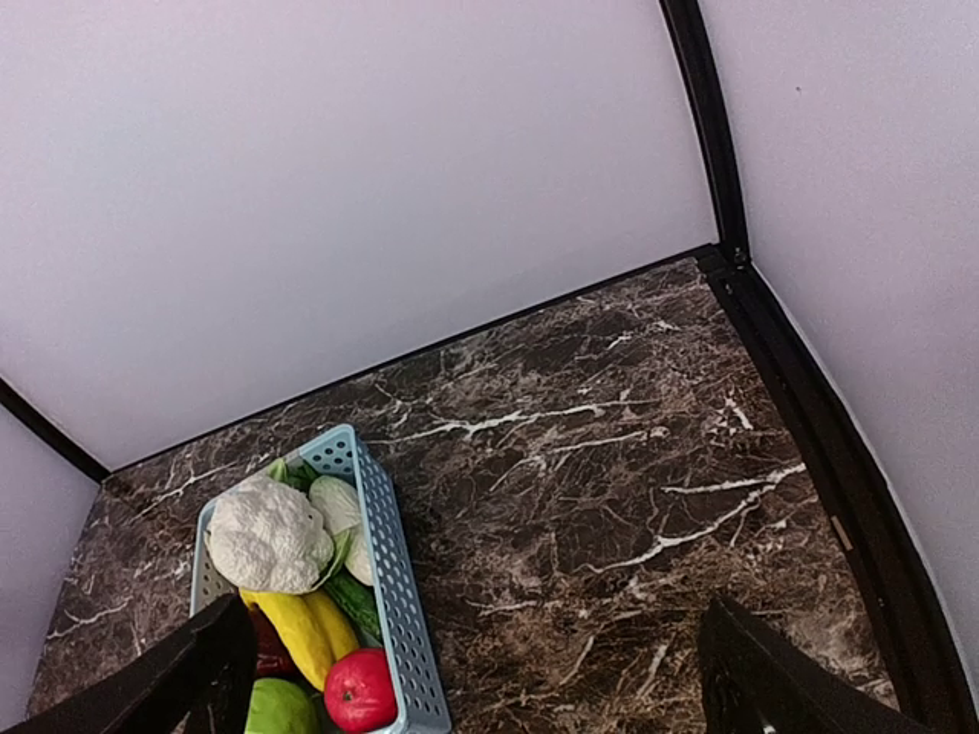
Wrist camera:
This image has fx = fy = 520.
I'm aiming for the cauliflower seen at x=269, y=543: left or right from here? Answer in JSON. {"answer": "left"}
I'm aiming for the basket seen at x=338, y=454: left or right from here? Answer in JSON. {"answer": "left"}
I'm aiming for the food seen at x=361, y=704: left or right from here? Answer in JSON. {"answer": "left"}
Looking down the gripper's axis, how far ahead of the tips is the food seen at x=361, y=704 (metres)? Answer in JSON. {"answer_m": 0.110}
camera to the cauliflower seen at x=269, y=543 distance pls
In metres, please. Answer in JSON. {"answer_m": 0.378}
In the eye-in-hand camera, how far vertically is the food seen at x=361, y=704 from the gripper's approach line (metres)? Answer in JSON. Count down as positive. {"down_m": 0.248}
